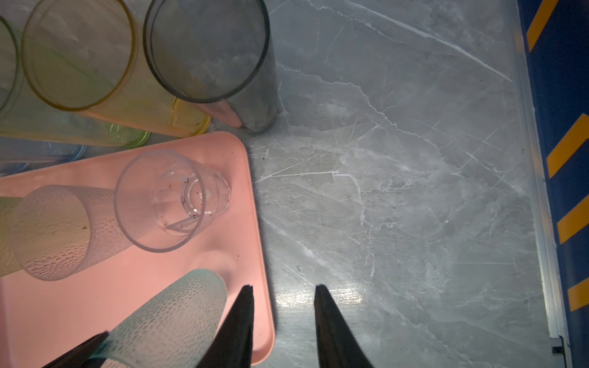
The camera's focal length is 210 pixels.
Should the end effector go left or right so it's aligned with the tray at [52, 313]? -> Easy: left.
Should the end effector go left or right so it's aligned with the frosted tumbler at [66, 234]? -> Easy: left.
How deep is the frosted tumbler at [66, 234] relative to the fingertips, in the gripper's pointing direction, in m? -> About 0.075 m along the axis.
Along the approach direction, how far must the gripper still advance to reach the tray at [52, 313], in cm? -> Looks like 11.0 cm.
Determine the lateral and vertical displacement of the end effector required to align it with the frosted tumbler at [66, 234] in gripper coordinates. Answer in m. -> It's 0.193 m left and 0.031 m down in the gripper's frame.
